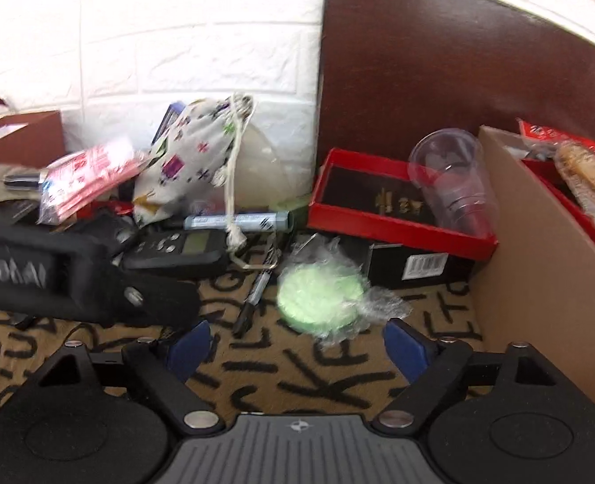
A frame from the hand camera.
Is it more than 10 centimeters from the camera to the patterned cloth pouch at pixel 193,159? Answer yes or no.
Yes.
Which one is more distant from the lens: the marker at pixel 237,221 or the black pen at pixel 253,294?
The marker.
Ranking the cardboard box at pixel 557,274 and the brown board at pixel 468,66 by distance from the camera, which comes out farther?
The brown board.
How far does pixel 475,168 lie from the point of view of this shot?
Approximately 21.1 centimeters.
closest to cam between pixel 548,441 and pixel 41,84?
Pixel 548,441.
